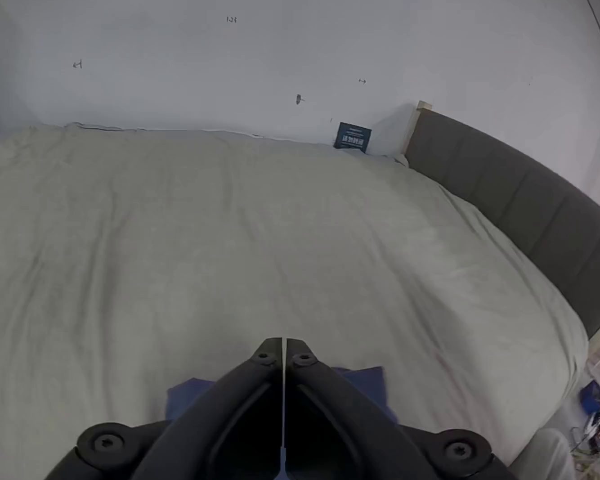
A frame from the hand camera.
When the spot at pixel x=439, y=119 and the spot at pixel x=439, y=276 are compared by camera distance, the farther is the spot at pixel x=439, y=119.
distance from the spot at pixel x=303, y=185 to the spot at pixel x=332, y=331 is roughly 16.7in
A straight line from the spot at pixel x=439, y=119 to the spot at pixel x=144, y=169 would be 45.5in long.
